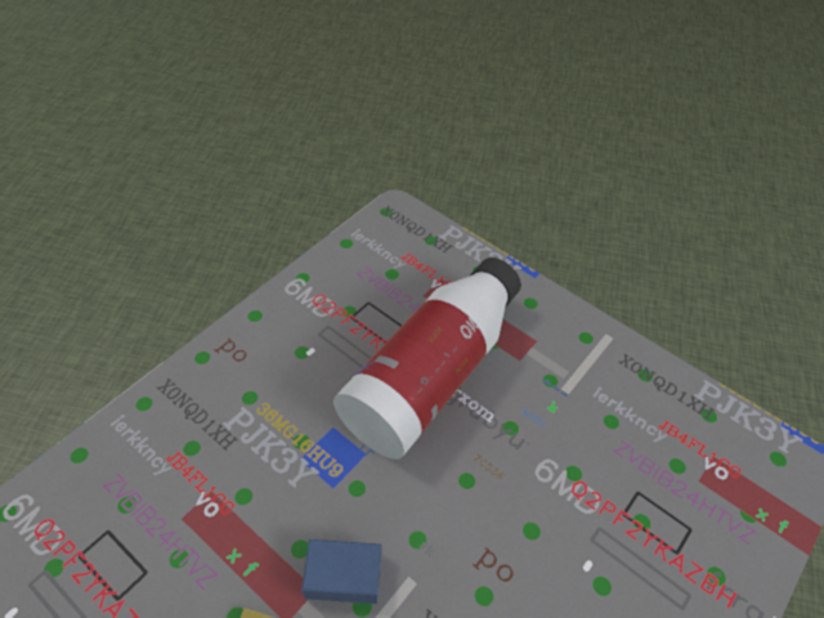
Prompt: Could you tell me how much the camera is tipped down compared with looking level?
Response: roughly 52°

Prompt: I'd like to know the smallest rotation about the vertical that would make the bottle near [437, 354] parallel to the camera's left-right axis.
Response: roughly 54°

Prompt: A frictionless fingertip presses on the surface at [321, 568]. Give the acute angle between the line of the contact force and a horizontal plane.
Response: roughly 90°

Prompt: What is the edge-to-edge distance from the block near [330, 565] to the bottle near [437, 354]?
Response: roughly 4.6 cm

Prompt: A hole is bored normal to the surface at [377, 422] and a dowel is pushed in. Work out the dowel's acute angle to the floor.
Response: roughly 1°

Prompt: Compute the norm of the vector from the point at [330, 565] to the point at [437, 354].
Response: roughly 11.7 cm

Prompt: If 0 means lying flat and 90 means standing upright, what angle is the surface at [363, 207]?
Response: roughly 1°

